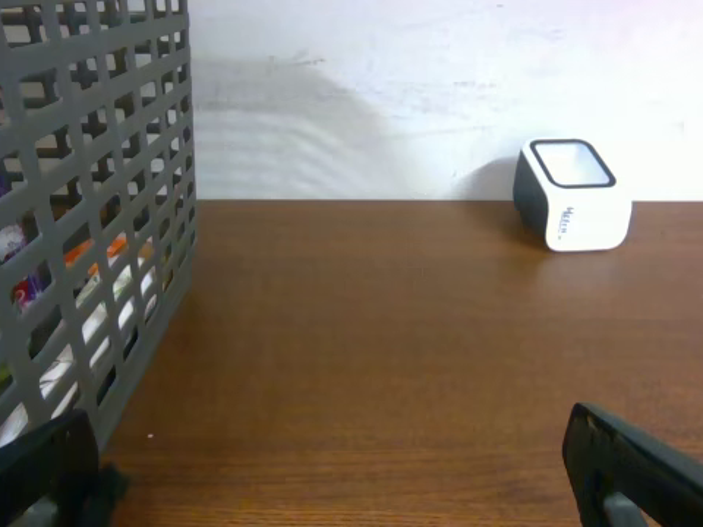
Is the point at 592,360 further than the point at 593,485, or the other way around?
the point at 592,360

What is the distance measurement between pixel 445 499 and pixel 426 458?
2.7cm

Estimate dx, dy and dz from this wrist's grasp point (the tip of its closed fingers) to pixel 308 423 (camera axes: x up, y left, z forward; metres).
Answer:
(-0.070, 0.024, 0.212)

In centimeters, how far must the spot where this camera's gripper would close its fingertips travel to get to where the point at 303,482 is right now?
19.9

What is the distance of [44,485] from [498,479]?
0.256 metres

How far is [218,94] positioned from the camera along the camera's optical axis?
22.20 inches

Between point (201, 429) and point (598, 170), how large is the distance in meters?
0.470

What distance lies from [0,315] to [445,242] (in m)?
0.437

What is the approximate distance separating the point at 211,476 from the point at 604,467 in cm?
24.2

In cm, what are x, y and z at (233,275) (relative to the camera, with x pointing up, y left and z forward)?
(-1.2, 11.5, 45.8)

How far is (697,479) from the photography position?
6.9cm

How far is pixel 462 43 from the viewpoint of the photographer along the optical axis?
1.775 ft

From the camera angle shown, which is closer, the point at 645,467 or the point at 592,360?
the point at 645,467

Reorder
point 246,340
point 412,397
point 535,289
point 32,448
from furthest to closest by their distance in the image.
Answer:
point 535,289 → point 246,340 → point 412,397 → point 32,448

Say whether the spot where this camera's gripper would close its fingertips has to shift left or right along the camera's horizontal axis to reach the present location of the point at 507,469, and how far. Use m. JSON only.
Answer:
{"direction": "right", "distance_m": 0.096}

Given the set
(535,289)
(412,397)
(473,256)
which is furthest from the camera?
(473,256)

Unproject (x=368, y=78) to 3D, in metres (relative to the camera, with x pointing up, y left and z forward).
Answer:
(0.218, -0.019, 0.559)

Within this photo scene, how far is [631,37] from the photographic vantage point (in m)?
0.541

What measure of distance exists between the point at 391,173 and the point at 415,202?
49 mm

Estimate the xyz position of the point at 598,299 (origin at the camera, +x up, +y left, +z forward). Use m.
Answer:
(-0.032, -0.222, 0.434)

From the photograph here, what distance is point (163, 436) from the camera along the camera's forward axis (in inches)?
11.54

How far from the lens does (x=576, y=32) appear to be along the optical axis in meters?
0.538

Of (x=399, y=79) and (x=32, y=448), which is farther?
(x=399, y=79)

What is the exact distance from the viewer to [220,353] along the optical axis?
36.2 cm

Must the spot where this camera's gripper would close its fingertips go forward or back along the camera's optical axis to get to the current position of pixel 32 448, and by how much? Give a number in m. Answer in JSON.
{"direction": "back", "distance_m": 0.021}

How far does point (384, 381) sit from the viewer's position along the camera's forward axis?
0.341m

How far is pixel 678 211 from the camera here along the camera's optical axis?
0.600 meters
